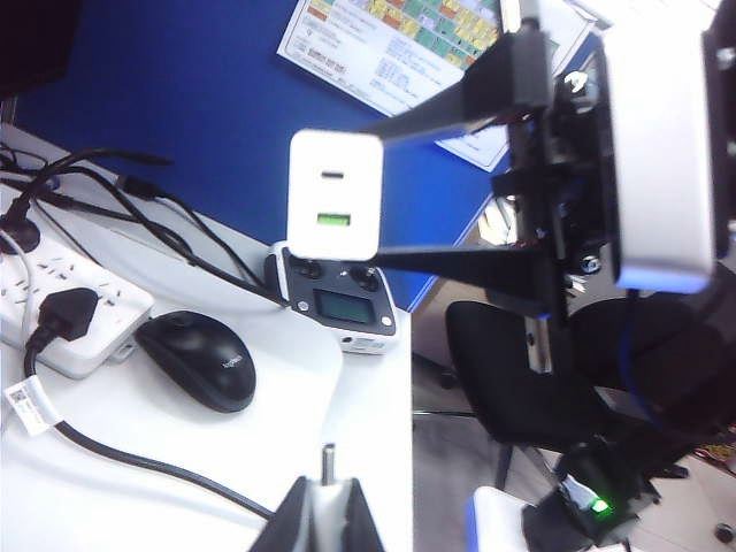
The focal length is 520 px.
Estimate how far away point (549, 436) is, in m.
1.269
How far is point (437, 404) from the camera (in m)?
1.785
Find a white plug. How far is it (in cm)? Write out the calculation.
Location: (336, 167)
Opposite edges: (332, 258), (337, 132)
Size in the image = √((337 − 332)² + (258 − 132)²) = 126 px
Actual size ≈ 4.4 cm
Depth = focal length × actual size ÷ size in the image = 520 × 4.4 ÷ 126 = 18.2 cm
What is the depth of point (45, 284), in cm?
40.2
